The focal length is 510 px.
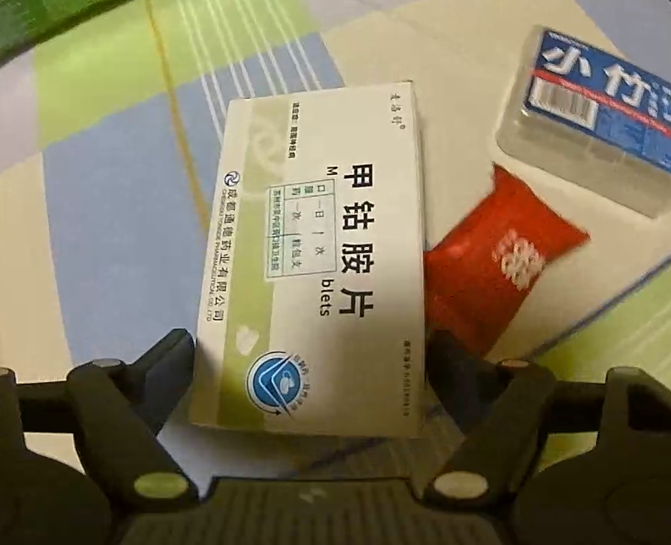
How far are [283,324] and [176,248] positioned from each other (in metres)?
0.072

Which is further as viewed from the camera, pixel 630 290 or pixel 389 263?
pixel 630 290

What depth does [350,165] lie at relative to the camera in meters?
0.159

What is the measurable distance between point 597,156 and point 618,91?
0.030m

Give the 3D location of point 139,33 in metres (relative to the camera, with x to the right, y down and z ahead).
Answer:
(-0.102, -0.123, 0.232)

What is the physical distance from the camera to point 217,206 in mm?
166

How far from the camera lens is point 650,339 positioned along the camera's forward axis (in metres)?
0.176

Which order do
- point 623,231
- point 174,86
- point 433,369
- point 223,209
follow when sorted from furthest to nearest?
point 174,86 → point 623,231 → point 223,209 → point 433,369

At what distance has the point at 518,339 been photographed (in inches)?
7.08

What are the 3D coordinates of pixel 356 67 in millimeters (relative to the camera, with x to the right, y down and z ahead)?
(10, -93, 219)

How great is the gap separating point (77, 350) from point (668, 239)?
249 millimetres

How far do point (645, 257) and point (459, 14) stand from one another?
0.482ft

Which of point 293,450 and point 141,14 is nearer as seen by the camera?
point 293,450

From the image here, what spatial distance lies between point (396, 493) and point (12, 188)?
0.224m

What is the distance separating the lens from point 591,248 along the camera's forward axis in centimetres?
18.9

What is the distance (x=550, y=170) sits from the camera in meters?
0.198

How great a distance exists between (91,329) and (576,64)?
0.222m

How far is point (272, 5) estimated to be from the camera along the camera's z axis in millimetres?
234

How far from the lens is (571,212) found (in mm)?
194

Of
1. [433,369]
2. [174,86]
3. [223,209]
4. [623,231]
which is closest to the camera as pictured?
[433,369]

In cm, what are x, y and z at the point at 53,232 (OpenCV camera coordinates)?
(-12.2, -1.5, 19.8)

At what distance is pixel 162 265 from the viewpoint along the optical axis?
193mm
